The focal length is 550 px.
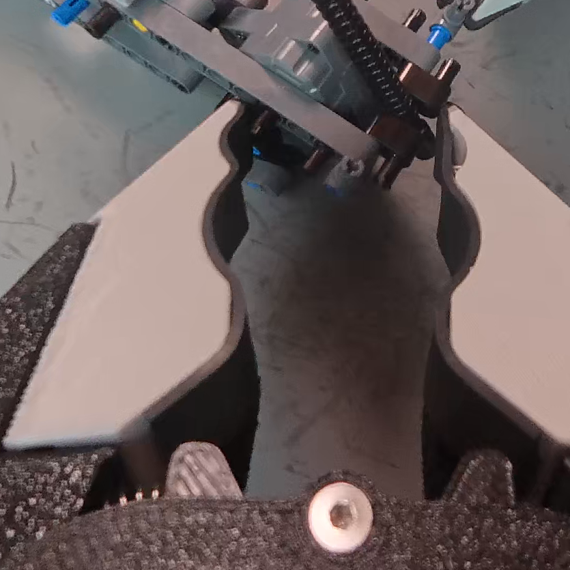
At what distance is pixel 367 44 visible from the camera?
11.3 cm

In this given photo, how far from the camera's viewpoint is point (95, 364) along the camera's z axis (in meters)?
0.08

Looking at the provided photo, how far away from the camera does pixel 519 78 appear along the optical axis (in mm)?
185

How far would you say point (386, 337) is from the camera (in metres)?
0.17

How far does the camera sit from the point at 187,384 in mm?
73

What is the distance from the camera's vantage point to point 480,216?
0.302 ft

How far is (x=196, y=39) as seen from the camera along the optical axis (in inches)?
5.10
